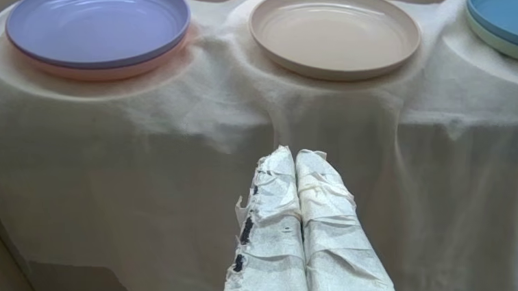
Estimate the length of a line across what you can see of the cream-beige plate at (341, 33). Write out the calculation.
Actual size ≈ 19.2 cm
Endpoints: (252, 33), (420, 33)
Size in the image = 420 - 252 = 168 px
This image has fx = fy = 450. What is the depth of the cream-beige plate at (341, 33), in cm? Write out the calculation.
Depth = focal length · actual size / size in the image = 450 · 19.2 / 168 = 51.4 cm
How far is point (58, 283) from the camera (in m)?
0.66
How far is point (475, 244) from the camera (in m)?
0.56
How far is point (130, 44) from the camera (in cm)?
49.1
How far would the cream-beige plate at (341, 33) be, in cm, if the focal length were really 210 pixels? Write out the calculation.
Depth = focal length · actual size / size in the image = 210 · 19.2 / 168 = 24.0 cm
